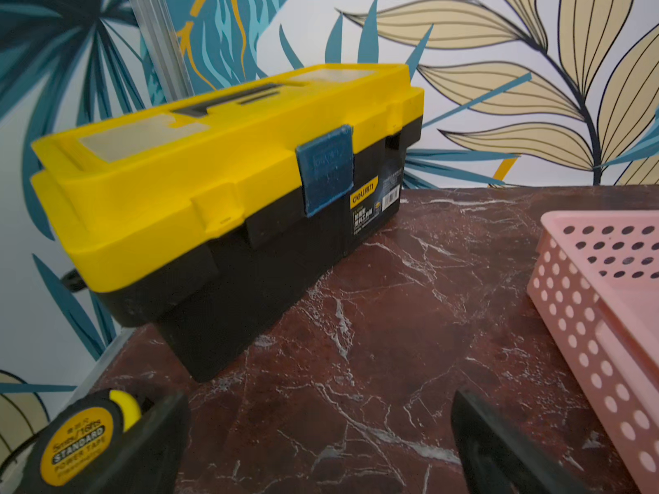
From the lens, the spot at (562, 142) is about 44 cm away.
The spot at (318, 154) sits 22 cm from the camera.
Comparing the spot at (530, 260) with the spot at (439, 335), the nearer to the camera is the spot at (439, 335).
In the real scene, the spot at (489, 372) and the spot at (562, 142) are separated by 40 cm, point to point.
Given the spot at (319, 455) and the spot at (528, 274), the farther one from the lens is the spot at (528, 274).
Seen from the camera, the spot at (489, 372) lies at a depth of 23 cm.
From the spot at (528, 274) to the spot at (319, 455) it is 27 cm.
